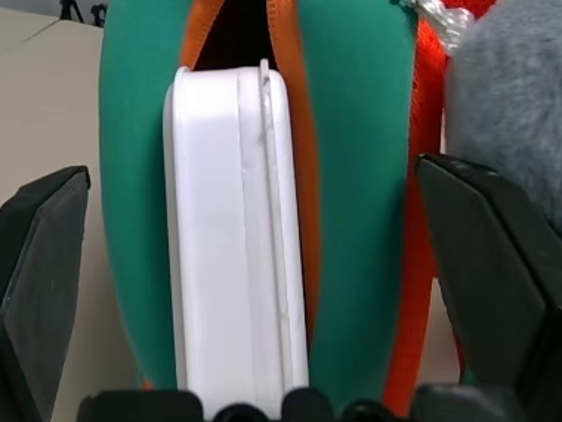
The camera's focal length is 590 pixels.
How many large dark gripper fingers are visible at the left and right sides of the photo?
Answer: Two
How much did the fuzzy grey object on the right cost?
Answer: Can't tell from the photo
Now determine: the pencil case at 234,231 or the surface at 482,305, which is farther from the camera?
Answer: pencil case at 234,231
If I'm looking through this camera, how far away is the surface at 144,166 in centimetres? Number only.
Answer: 13.7
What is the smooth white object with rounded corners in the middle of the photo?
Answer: A white plastic case or box
